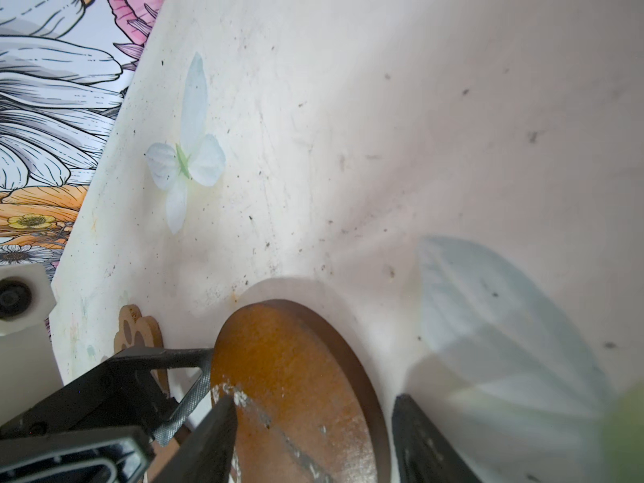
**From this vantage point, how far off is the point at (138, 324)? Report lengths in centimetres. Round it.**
24 cm

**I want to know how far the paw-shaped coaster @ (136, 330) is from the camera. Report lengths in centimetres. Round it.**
24 cm

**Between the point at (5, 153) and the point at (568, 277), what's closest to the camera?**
the point at (568, 277)

